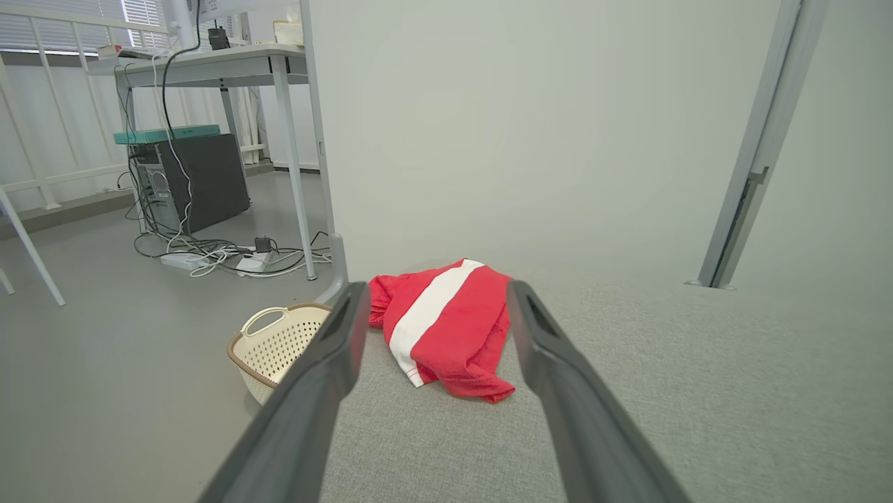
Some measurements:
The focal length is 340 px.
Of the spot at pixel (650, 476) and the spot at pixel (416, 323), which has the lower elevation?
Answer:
the spot at pixel (416, 323)
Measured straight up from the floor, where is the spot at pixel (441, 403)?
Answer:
0.0 cm
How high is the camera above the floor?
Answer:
22.8 cm
